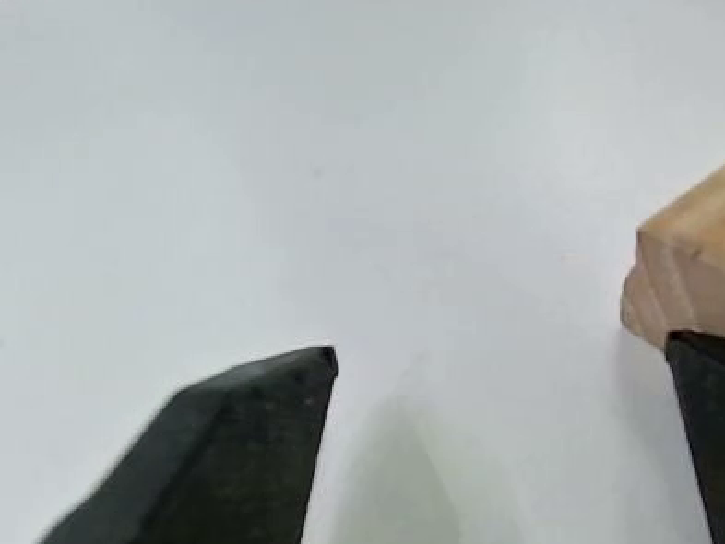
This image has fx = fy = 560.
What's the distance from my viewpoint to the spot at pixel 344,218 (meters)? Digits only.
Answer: 0.178
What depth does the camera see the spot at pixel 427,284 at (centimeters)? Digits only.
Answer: 14.5
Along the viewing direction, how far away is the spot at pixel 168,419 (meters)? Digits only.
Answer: 0.069
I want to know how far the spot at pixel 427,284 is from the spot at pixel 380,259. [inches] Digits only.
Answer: 0.7
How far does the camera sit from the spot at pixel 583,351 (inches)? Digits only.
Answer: 4.6
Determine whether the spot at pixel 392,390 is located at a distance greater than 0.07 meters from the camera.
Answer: Yes
